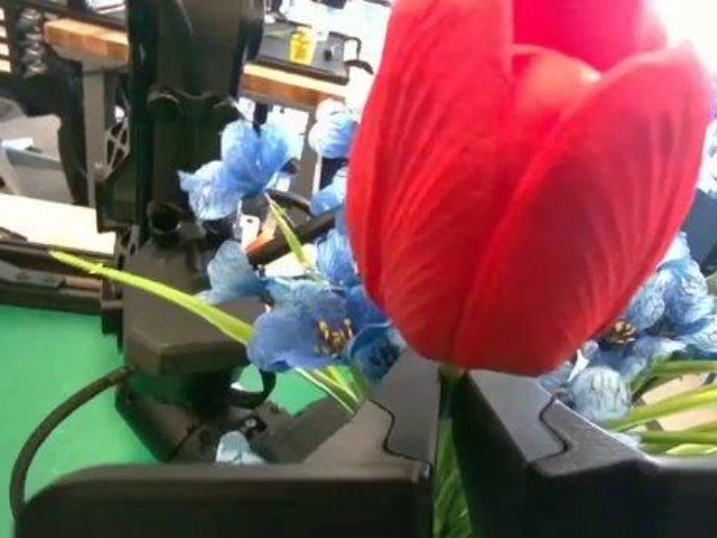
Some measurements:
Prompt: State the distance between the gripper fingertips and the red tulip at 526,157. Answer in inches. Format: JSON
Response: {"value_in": 2.3}

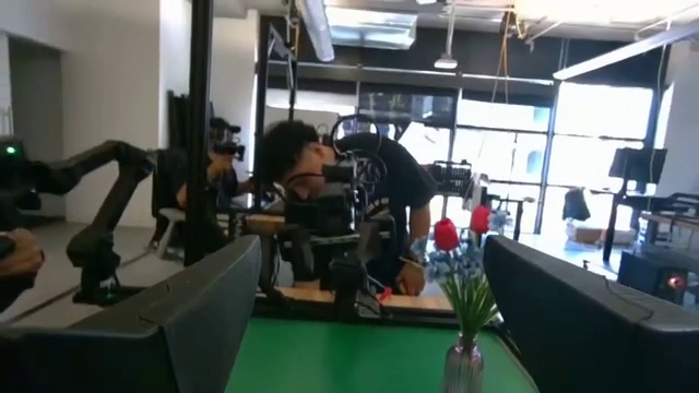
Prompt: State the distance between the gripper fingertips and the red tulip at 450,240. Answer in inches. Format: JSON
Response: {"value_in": 17.3}

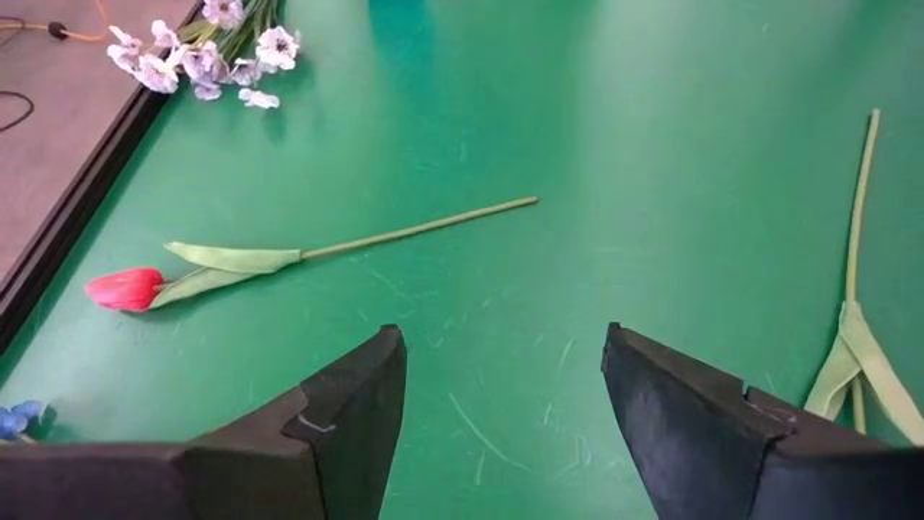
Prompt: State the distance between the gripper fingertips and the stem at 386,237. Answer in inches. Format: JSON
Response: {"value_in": 10.1}

